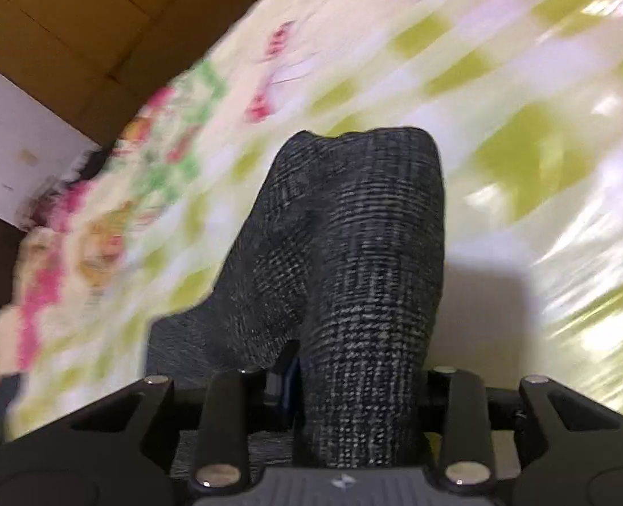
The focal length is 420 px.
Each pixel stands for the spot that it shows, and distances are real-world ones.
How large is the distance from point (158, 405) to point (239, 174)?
39.8 cm

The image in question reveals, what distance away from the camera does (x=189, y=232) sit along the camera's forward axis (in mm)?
504

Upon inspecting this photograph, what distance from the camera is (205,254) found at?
0.441m

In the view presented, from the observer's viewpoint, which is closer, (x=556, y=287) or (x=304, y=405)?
(x=304, y=405)

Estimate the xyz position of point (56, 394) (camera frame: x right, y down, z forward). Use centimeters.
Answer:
(-42.5, 23.1, 58.1)

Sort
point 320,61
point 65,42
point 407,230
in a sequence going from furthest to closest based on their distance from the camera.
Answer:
1. point 65,42
2. point 320,61
3. point 407,230

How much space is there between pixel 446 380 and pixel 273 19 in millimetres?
770

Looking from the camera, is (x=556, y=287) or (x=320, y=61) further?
(x=320, y=61)

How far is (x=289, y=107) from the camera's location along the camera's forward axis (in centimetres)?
45.9

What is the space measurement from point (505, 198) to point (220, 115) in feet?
1.655

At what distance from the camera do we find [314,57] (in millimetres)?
486

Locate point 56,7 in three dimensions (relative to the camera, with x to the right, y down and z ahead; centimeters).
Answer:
(-139.7, -130.1, 168.7)

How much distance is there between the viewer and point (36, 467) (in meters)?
0.051

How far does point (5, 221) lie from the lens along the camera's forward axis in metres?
1.452

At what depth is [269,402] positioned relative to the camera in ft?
0.315

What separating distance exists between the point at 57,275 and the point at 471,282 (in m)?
1.205

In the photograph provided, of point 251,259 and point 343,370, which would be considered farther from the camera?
point 251,259

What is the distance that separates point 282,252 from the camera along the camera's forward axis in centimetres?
15.9

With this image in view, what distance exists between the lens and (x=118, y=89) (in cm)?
210.8

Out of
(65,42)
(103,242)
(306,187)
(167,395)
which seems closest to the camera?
(167,395)

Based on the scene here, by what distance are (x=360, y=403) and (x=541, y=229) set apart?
0.141m

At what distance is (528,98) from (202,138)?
50.2cm

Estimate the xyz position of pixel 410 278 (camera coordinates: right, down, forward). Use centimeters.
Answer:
(2.5, 0.6, 10.6)
